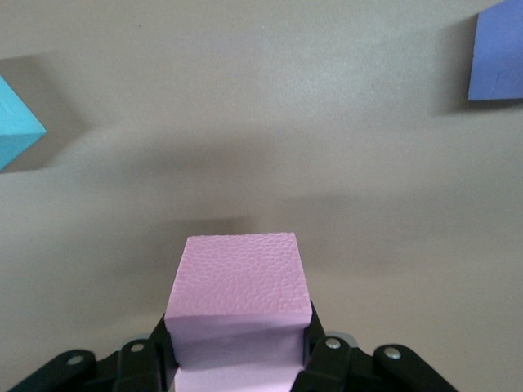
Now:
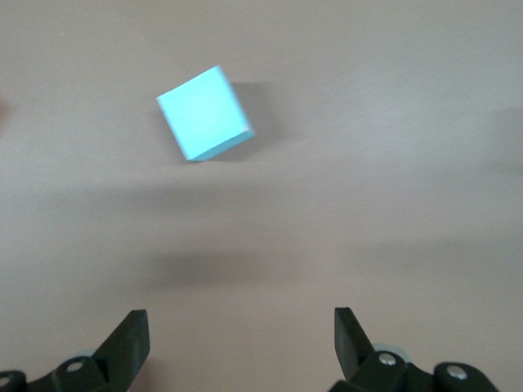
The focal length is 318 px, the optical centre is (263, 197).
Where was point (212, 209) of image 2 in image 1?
[25, 234]
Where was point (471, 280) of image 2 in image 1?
[365, 271]
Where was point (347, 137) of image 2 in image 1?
[171, 114]
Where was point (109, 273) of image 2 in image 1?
out of view
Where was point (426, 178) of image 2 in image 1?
[287, 153]
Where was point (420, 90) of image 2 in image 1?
[256, 31]
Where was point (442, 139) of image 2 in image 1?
[298, 97]
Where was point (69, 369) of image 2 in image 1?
on the gripper
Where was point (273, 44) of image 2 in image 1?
out of view
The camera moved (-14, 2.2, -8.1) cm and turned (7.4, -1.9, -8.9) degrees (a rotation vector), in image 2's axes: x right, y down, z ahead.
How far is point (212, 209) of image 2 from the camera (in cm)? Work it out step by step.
Match in image 1: (25, 234)
Lens distortion: small
With the camera's turn undone = (25, 234) rotated by (-7.4, 1.9, 8.9) degrees = (31, 238)
Disparity in x = 31 - 212 = -181 px
Pixels from centre = 31 - 263 = -232 px
Depth = (focal length · move right - pixels from centre · move ahead) / disparity = (318 · (-14) - (-232) · (-8.1)) / (-181) = (-4452 - 1879.2) / (-181) = -6331.2 / (-181) = 35.0 cm
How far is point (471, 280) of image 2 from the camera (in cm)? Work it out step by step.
Match in image 1: (365, 271)
Lens distortion: small
With the camera's turn undone = (365, 271) rotated by (-7.4, 1.9, 8.9) degrees = (365, 334)
Disparity in x = 365 - 471 = -106 px
Pixels from centre = 365 - 263 = 102 px
Depth = (focal length · move right - pixels from centre · move ahead) / disparity = (318 · (-14) - 102 · (-8.1)) / (-106) = (-4452 - (-826.2)) / (-106) = -3625.8 / (-106) = 34.2 cm
